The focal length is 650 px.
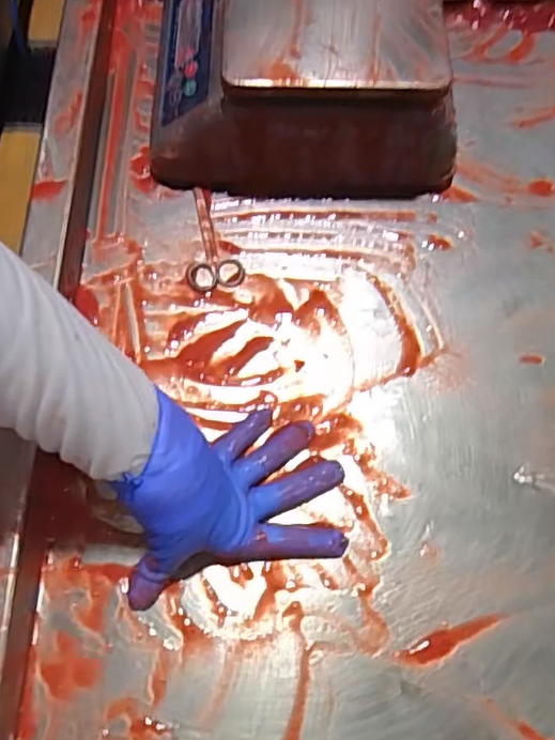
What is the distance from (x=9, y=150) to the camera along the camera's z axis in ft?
4.980

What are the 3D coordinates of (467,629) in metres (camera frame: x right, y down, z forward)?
(0.139, 0.188, 0.489)

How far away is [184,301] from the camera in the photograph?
1.888 feet

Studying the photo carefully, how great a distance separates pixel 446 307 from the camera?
58.1 centimetres

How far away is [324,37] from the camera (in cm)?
52.0

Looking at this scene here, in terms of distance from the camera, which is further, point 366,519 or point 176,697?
point 366,519

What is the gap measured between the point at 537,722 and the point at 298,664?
0.552 ft

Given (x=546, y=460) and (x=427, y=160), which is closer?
(x=546, y=460)

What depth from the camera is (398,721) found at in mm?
464

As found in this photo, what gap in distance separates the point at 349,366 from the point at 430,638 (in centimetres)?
21.7

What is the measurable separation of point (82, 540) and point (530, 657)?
33.9 cm

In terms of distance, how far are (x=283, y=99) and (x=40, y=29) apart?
1.419m

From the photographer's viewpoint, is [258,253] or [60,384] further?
[258,253]

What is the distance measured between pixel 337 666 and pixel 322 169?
16.14 inches

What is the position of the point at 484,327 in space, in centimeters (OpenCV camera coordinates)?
(18.1, -3.8, 56.8)

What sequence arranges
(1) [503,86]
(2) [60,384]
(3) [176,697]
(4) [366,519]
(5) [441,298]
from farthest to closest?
(1) [503,86] > (5) [441,298] > (4) [366,519] > (3) [176,697] > (2) [60,384]

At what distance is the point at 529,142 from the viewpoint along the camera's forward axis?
2.144ft

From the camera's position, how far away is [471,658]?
48.1cm

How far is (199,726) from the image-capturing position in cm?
46.2

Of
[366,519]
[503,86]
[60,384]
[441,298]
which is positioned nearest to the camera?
[60,384]

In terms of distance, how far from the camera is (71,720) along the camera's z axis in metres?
0.461

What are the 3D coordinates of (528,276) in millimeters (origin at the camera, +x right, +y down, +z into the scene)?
(228, -86, 590)

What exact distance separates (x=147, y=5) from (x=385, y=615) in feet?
2.135
